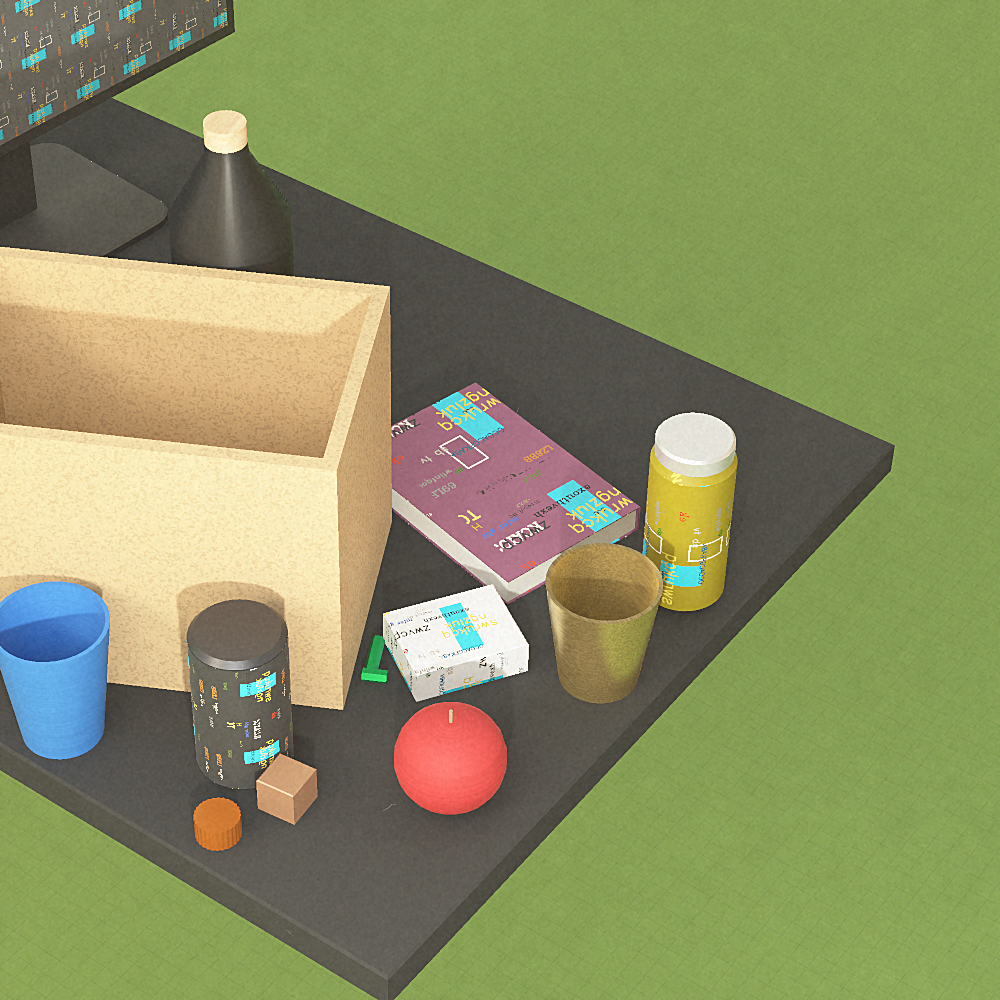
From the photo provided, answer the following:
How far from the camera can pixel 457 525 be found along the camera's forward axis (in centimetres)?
190.3

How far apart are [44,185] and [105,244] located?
0.107 metres

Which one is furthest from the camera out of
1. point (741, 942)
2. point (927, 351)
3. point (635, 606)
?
point (927, 351)

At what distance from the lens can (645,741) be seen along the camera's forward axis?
9.129 feet

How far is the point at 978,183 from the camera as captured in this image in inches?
141.66

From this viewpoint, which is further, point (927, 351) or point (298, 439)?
point (927, 351)

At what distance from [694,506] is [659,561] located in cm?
6.4

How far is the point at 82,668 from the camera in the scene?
1.690 meters

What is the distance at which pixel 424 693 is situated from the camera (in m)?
1.795

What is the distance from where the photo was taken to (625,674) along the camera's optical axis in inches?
70.21

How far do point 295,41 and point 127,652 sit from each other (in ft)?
7.236

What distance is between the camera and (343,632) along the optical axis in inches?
69.01

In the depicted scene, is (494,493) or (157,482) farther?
(494,493)

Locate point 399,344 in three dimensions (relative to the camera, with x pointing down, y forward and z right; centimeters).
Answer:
(-12.7, 210.2, -8.2)

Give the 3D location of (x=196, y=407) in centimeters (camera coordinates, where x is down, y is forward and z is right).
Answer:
(-6.8, 187.9, -22.2)

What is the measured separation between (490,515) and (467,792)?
0.292m

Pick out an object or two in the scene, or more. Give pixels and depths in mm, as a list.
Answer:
- box (455, 642): 1805 mm

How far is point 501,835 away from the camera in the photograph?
5.603ft
